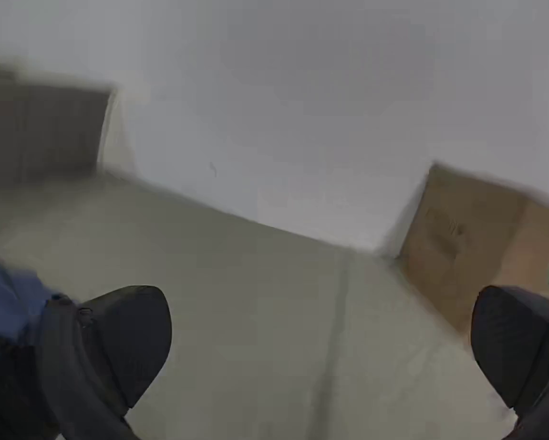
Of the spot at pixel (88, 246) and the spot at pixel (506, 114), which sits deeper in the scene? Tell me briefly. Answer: The spot at pixel (506, 114) sits farther back.
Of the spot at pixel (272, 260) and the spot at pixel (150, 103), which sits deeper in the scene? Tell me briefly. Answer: The spot at pixel (150, 103) sits farther back.
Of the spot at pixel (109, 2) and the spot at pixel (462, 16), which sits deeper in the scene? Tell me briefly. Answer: The spot at pixel (109, 2) sits farther back.
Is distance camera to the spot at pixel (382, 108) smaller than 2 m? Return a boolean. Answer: True
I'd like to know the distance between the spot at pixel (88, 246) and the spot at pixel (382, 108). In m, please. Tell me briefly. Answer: It comes to 1.128 m.
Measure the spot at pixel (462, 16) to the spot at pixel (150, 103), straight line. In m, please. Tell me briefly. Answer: Approximately 1.468 m.
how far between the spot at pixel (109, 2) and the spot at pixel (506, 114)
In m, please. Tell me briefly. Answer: Close to 2.067 m.
